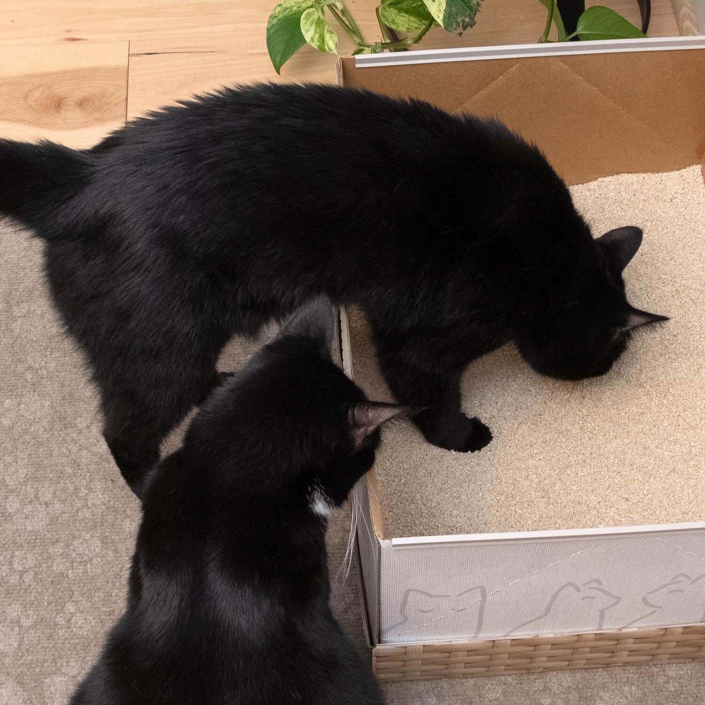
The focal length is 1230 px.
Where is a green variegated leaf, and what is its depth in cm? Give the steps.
Position in the image: (605, 25)
Edge pixels: (577, 21), (646, 35)
Apparent size = sqrt((646 - 577)^2 + (35 - 21)^2) = 70 px
Physical size ≈ 8.0 cm
Distance from the camera = focal length * physical size / apparent size = 1230 * 8.0 / 70 = 140.6 cm
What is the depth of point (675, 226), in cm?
143.6
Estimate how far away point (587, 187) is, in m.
1.448
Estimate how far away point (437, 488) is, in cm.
128.1
